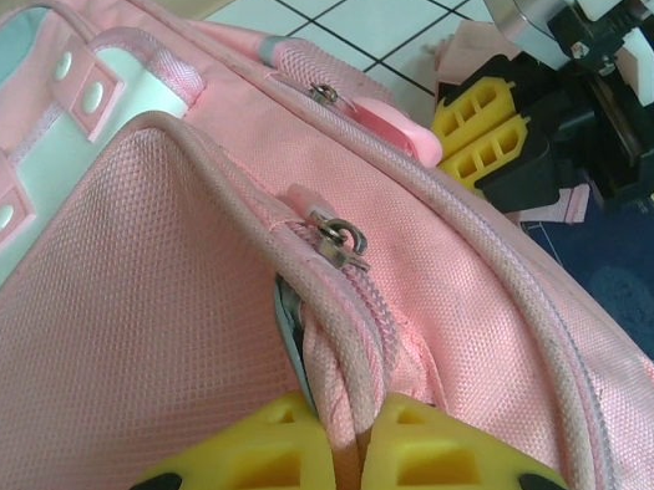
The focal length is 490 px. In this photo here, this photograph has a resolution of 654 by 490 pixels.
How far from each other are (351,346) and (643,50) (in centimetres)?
19.0

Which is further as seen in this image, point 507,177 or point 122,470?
point 507,177

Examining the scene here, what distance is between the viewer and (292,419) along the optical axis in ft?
0.266

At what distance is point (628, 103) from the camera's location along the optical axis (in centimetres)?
20.2

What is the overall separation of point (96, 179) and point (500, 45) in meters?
0.329

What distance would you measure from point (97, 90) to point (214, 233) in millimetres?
104

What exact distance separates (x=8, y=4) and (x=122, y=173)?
425 mm

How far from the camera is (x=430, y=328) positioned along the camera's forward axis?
4.42 inches

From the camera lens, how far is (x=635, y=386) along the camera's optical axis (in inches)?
4.29

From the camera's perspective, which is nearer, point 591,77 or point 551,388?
point 551,388

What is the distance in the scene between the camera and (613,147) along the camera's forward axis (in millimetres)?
217

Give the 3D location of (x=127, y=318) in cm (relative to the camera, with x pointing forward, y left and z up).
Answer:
(12.9, 5.2, -1.9)

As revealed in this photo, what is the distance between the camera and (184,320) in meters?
0.122

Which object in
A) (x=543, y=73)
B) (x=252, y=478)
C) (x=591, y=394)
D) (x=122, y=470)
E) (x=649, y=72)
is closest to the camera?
(x=252, y=478)

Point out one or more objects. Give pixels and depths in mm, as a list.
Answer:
- metal slider [341, 240]: 109 mm

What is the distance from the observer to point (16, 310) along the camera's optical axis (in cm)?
14.4

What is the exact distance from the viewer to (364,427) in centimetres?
7.6

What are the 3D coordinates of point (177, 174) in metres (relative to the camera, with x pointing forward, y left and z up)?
(0.127, 0.038, 0.018)
